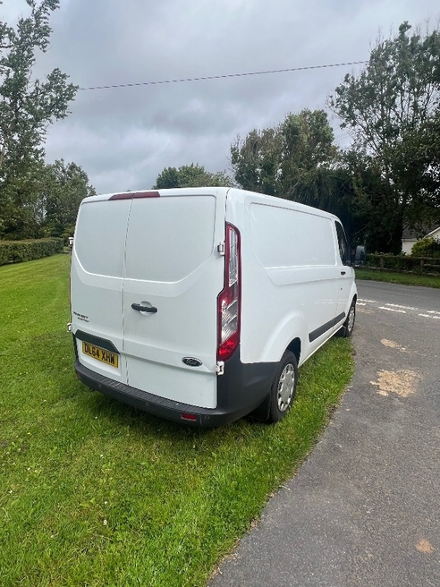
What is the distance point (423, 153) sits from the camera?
14327 millimetres

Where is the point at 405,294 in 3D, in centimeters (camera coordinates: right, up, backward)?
(634, -5, -1181)

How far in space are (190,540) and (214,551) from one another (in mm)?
145

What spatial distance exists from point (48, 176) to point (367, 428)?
30852 millimetres

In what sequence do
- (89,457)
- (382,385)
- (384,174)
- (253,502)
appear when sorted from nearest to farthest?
1. (253,502)
2. (89,457)
3. (382,385)
4. (384,174)

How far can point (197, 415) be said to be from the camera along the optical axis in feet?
8.24

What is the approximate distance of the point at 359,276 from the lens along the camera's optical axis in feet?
57.8

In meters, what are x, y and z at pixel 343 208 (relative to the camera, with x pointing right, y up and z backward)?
(8.37, 5.70, -23.44)

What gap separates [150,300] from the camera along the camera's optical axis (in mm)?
2624

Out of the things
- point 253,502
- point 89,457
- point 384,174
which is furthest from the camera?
point 384,174

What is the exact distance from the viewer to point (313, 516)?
2.20 meters

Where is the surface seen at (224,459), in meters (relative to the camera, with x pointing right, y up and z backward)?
(0.03, -1.31, -2.69)

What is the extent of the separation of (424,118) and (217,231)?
23065 mm

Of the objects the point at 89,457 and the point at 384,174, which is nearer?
the point at 89,457

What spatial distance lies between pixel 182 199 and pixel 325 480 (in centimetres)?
234

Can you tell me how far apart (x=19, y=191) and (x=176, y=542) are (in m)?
27.3

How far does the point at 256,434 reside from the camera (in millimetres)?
3060

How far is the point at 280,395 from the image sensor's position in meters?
3.25

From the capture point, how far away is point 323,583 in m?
1.76

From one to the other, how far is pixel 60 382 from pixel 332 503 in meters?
3.23

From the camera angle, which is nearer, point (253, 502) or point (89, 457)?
point (253, 502)

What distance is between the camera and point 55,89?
24661mm

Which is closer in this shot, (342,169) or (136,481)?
(136,481)
